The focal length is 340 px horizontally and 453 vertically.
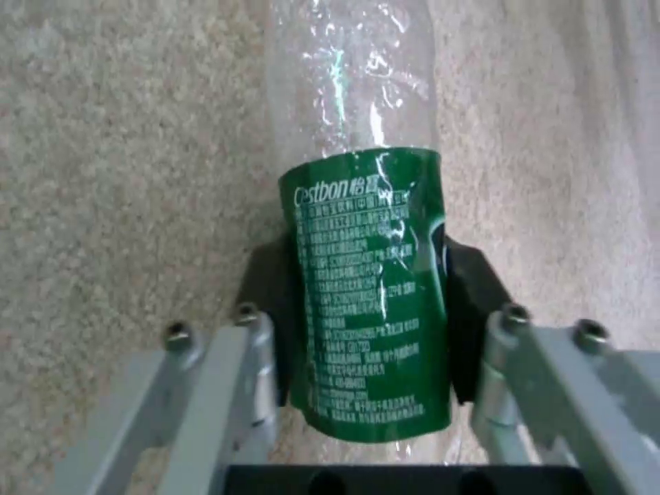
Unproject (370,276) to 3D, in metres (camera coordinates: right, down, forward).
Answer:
(0.011, 0.006, 0.091)

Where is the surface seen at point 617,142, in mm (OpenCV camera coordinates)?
(282, -79, 328)

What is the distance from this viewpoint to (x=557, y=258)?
250mm

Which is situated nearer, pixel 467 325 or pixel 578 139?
pixel 467 325

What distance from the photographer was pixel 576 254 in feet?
0.891

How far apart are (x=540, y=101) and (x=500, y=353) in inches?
8.38

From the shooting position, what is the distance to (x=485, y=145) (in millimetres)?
197

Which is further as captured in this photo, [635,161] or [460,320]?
[635,161]

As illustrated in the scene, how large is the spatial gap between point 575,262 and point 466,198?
0.503ft

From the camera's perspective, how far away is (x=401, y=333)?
0.301 feet

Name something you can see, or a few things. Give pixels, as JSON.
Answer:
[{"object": "clear bottle", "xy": [368, 289]}]

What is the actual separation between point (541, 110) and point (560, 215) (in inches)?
2.48

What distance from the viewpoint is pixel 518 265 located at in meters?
0.217

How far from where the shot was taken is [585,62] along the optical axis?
0.929ft

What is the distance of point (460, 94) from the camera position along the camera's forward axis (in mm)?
187

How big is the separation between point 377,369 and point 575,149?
27.3cm

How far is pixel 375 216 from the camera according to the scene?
9.1 cm

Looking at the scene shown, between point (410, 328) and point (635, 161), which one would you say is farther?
point (635, 161)
